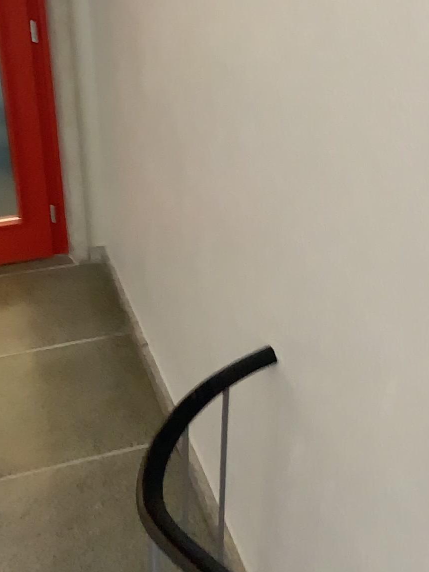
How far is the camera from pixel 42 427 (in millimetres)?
2912

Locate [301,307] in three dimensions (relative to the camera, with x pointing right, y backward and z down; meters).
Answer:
(0.17, -1.60, 0.04)

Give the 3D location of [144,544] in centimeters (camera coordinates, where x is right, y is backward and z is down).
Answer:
(-21, -248, 79)

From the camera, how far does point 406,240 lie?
1177 millimetres

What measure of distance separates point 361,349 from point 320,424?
285 millimetres

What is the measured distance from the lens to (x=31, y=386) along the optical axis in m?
3.11

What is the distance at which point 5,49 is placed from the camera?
10.9 ft

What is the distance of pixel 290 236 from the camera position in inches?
62.9

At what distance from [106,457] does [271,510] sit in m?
0.95

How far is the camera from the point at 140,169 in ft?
9.29

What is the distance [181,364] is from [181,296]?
0.84 ft

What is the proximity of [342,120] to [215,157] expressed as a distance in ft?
2.30

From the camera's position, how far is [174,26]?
216 cm

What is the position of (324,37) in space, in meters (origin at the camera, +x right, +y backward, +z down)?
(0.18, -1.31, -0.41)

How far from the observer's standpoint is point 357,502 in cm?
149

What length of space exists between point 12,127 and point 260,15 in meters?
2.20

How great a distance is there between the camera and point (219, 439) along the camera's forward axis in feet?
6.88
